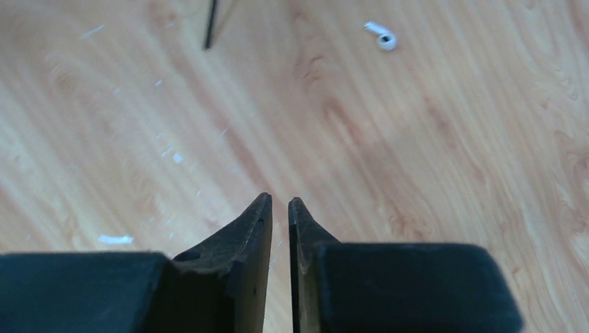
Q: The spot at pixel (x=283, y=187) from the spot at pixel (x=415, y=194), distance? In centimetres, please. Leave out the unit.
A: 12.9
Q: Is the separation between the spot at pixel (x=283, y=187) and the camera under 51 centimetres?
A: Yes.
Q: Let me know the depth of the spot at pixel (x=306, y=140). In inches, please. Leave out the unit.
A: 11.1
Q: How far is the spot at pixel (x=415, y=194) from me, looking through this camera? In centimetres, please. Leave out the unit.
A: 29.2
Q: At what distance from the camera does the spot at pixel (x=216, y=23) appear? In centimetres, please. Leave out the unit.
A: 26.1
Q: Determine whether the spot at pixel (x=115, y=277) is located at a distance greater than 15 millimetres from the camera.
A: Yes.
